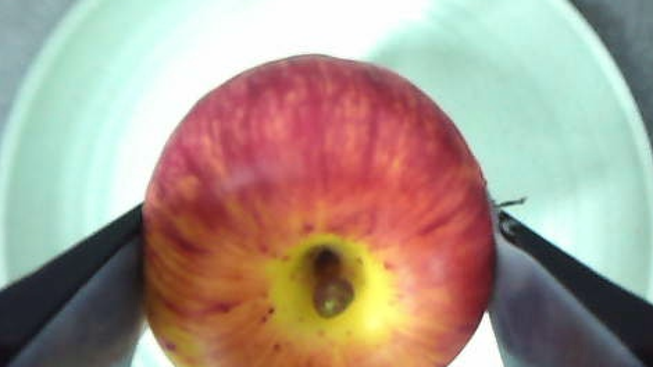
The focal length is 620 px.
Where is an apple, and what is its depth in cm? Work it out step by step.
Position in the image: (320, 245)
Opposite edges: (145, 253), (488, 210)
Size in pixels = √((488 − 145)² + (253 − 210)²) = 346 px
True size ≈ 6.1 cm
Depth = focal length × true size ÷ size in pixels = 620 × 6.1 ÷ 346 = 10.9 cm
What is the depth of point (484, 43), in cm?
19.2
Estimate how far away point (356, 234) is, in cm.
10.5
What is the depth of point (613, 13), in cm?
19.8
